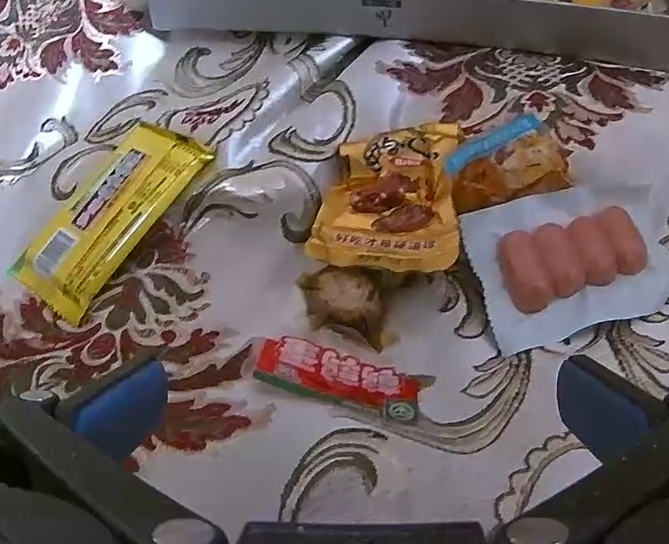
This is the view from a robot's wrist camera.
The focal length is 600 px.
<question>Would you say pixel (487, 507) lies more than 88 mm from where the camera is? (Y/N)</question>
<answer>Y</answer>
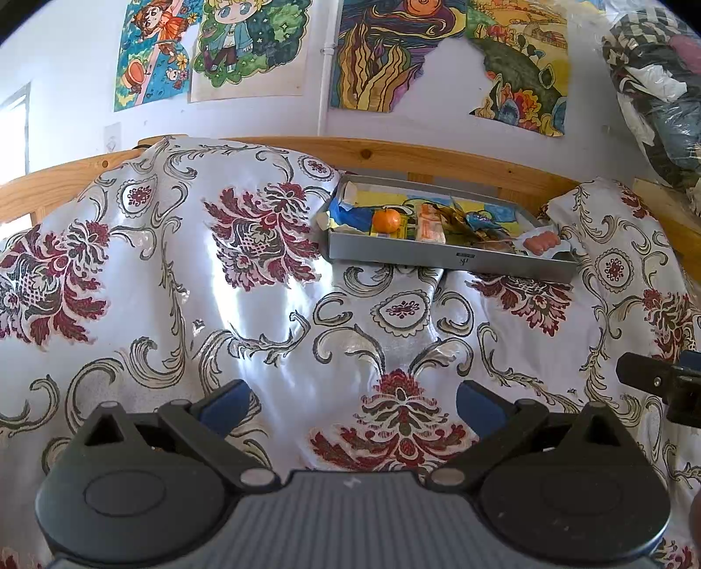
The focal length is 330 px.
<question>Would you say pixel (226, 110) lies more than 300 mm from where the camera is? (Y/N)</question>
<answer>Y</answer>
